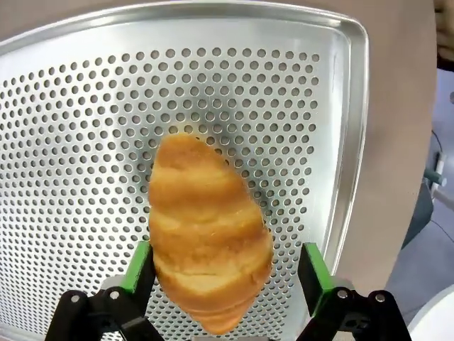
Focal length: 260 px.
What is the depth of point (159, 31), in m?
0.118
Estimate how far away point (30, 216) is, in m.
0.146
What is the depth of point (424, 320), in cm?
28.0
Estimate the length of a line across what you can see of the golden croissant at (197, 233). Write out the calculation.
Real size ≈ 5.7 cm
Endpoints: (151, 244), (263, 220)
Size in the image = √((263 − 151)² + (244 − 220)²) = 115 px
